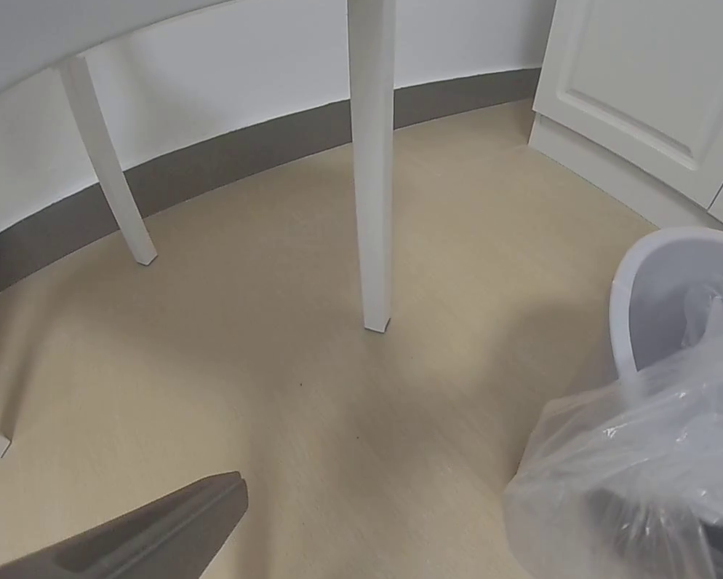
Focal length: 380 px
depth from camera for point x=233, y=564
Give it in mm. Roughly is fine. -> around 280 millimeters
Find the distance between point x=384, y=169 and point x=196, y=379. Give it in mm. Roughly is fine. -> around 306 millimeters
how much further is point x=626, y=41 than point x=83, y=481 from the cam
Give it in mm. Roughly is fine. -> around 127 millimeters
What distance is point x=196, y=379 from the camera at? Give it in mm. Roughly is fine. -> around 407 millimeters
